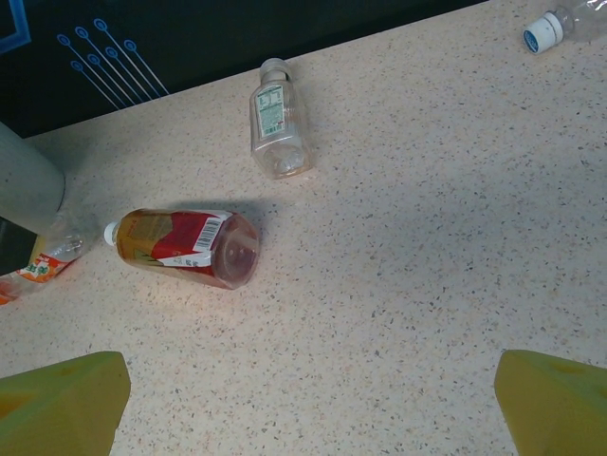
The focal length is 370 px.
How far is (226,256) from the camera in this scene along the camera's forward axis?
33.4cm

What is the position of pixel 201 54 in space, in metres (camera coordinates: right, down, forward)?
(-0.156, -0.267, 0.556)

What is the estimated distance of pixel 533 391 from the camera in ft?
0.258

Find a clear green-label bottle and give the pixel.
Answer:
[278, 119]

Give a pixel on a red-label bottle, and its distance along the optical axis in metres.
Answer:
(185, 245), 0.336 metres

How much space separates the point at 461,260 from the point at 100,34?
0.577m

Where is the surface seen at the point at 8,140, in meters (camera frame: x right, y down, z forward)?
(-0.413, -0.127, 0.511)

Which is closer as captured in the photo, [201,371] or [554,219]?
[554,219]

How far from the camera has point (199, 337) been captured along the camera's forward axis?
36.0 centimetres

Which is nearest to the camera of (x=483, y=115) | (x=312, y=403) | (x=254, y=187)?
(x=312, y=403)

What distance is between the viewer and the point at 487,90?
38.0 cm

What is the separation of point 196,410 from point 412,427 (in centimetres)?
18.4

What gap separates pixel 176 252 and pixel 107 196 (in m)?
0.263

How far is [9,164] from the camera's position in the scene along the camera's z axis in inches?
19.50

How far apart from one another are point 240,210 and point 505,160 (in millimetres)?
274

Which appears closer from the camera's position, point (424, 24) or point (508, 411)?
point (508, 411)

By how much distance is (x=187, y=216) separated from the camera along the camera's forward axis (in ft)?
1.171

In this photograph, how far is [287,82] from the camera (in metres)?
0.418

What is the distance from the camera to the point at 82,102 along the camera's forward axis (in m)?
0.648
